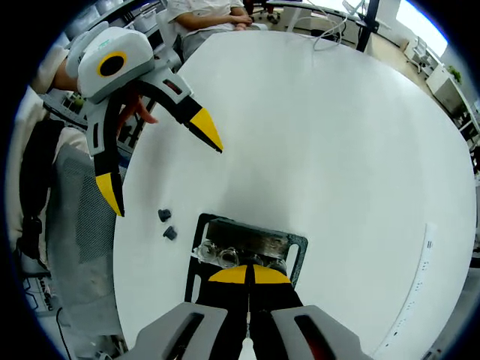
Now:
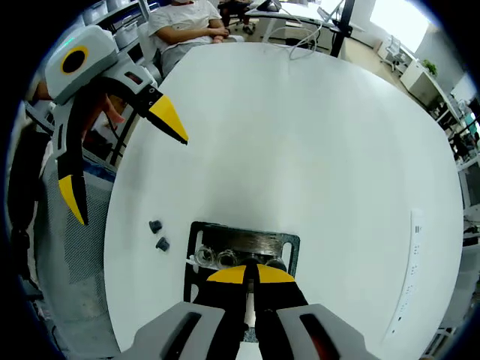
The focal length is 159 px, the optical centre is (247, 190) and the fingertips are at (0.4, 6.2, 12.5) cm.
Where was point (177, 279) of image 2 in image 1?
[181, 270]
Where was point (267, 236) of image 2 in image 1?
[273, 238]
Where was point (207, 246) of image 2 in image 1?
[211, 241]
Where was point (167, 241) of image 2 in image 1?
[175, 231]
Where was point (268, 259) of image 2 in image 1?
[271, 261]
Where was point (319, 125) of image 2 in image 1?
[341, 124]
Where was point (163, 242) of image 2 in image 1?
[171, 231]
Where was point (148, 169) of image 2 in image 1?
[164, 158]
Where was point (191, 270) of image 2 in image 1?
[196, 261]
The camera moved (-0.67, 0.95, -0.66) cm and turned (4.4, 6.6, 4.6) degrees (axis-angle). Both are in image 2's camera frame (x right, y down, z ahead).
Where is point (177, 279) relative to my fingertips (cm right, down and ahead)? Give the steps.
In image 1: (181, 270)
Lens distortion: too large to triangulate
Depth ≈ 17.3 cm
Right of the camera ≈ -9.3 cm
Down from the camera ≈ 11.9 cm
Offset = (right, down, depth) - fingertips = (-9.3, 11.9, 17.3) - (0.4, 6.2, 12.5) = (-9.7, 5.7, 4.8) cm
Between the fingers? no
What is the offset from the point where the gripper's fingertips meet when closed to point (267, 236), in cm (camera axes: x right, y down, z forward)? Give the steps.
In image 1: (273, 238)
Lens distortion: small
Corrected for the turn = (273, 238) rotated by (-4.4, -6.6, -4.6) degrees = (259, 249)
Shift in y = 249 - 236 = 13 px
Pixels from centre = 249 - 190 = 59 px
Depth = (focal length × move down - pixels from centre × move ahead) / shift = (159 × 0.95 - 59 × (-0.66)) / 13 = (151.05 - (-38.94)) / 13 = 189.99 / 13 = 14.6 cm
Right of the camera ≈ 1.9 cm
Down from the camera ≈ 4.4 cm
Offset = (right, down, depth) - fingertips = (1.9, 4.4, 14.6) - (0.4, 6.2, 12.5) = (1.5, -1.8, 2.1) cm
Between the fingers? no
